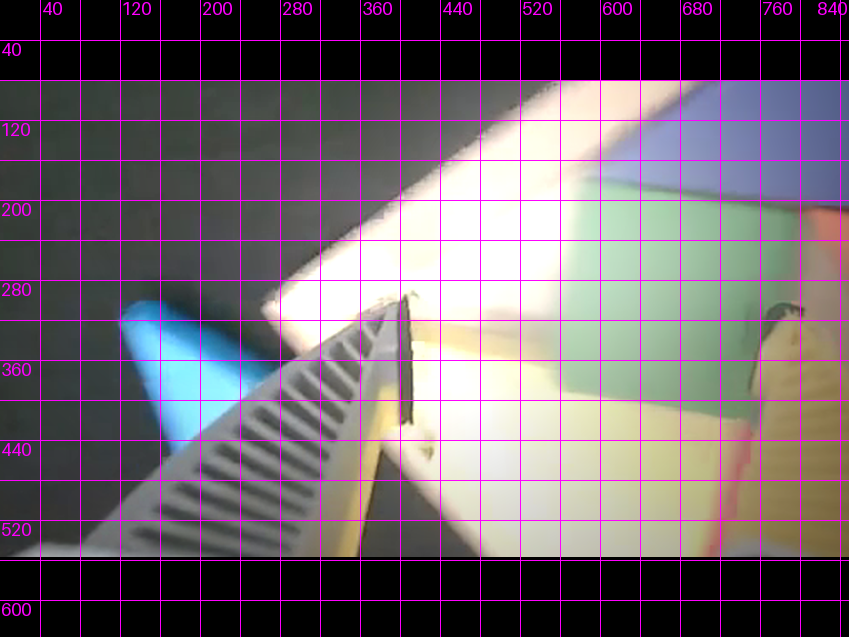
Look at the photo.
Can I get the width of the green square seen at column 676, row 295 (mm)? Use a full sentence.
The width across the green square seen at column 676, row 295 works out to 34 millimeters.
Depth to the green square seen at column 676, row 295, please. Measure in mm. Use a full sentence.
The distance from the camera to the green square seen at column 676, row 295 is 131 millimeters.
